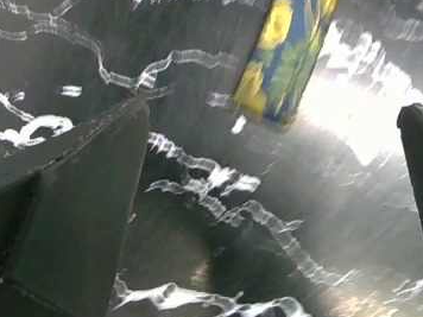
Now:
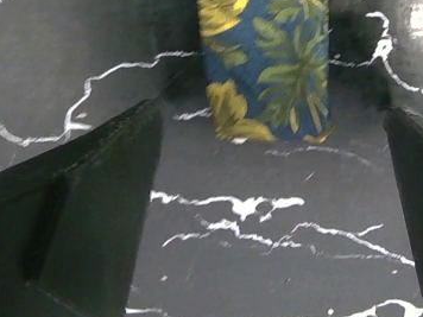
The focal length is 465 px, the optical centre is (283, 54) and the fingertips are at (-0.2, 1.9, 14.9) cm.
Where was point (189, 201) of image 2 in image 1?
[187, 155]
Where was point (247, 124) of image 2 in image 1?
[257, 96]
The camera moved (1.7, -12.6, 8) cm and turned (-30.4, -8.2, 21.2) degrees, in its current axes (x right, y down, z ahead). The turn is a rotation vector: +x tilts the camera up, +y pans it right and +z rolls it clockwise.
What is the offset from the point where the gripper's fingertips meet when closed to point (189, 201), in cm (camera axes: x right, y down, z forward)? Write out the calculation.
In image 1: (187, 155)
Lens distortion: small
With the camera's turn undone = (187, 155) rotated by (30.4, 8.2, -21.2) degrees = (251, -76)
Parallax in y = -76 - 201 = -277 px
Pixels from centre = -76 - 54 = -130 px
Depth = (focal length * move down - pixels from centre * move ahead) / parallax = (465 * (-12.6) - (-130) * 8) / (-277) = (-5859 - (-1040)) / (-277) = -4819 / (-277) = 17.4 cm
Right of the camera = (x - centre x) * depth / focal length = (189 - 283) * 17.4 / 465 = -3.5 cm
Down from the camera = (y - centre y) * depth / focal length = (201 - 54) * 17.4 / 465 = 5.5 cm
Offset = (right, down, depth) - fingertips = (-3.5, 5.5, 17.4) - (-0.2, 1.9, 14.9) = (-3.3, 3.6, 2.5) cm
Would the fingertips close on that exact spot? no
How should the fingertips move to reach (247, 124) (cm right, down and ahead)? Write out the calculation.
In image 1: (257, 96)
Lens distortion: small
With the camera's turn undone = (257, 96) rotated by (30.4, 8.2, -21.2) degrees = (294, -165)
Parallax in y = -165 - 124 = -289 px
Pixels from centre = -165 - 54 = -219 px
Depth = (focal length * move down - pixels from centre * move ahead) / parallax = (465 * (-12.6) - (-219) * 8) / (-289) = (-5859 - (-1752)) / (-289) = -4107 / (-289) = 14.2 cm
Right of the camera = (x - centre x) * depth / focal length = (247 - 283) * 14.2 / 465 = -1.1 cm
Down from the camera = (y - centre y) * depth / focal length = (124 - 54) * 14.2 / 465 = 2.1 cm
Offset = (right, down, depth) - fingertips = (-1.1, 2.1, 14.2) - (-0.2, 1.9, 14.9) = (-0.9, 0.2, -0.7) cm
Would the fingertips close on that exact spot? yes
